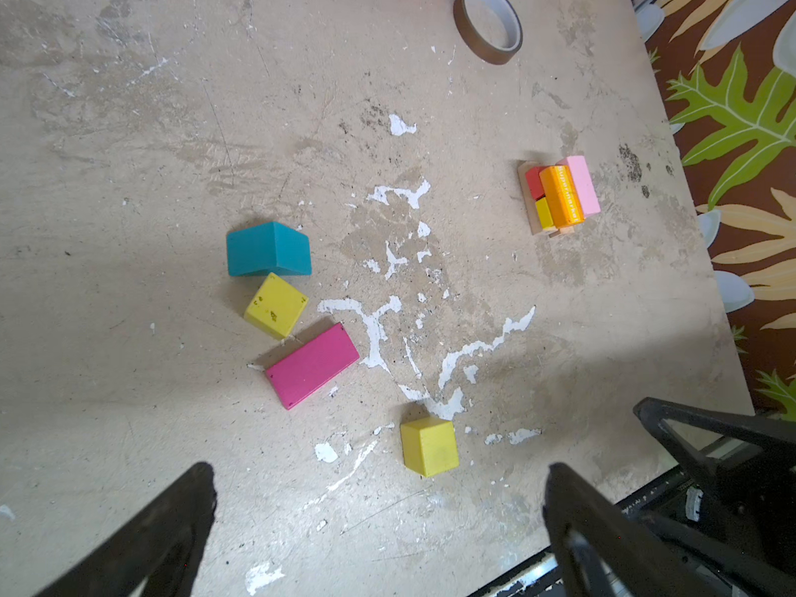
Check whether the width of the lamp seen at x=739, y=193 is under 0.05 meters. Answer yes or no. I don't see the lamp anywhere in the frame.
Could a parallel gripper set to 0.072 meters close around the yellow-green cube seen at x=276, y=304? Answer yes or no. yes
